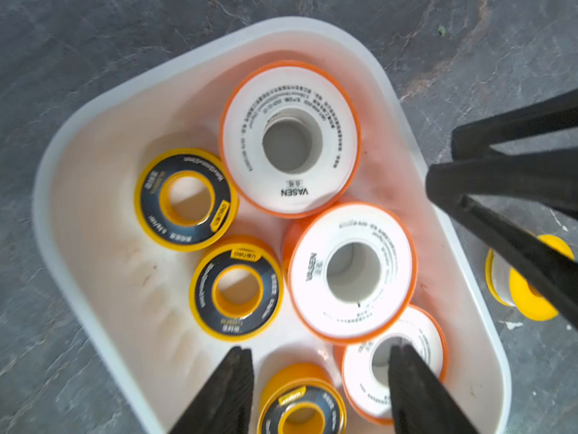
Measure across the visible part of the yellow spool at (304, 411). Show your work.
Actual size ≈ 5.3 cm
Edge pixels: (260, 411), (345, 411)
Apparent size = 345 - 260 = 85 px
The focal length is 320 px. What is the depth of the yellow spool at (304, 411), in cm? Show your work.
Distance = focal length * actual size / apparent size = 320 * 5.3 / 85 = 20.0 cm
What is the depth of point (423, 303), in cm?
20.8
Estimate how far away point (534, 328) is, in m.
0.26
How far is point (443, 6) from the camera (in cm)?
23.1
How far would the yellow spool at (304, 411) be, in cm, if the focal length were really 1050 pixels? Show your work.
Distance = focal length * actual size / apparent size = 1050 * 5.3 / 85 = 65.5 cm
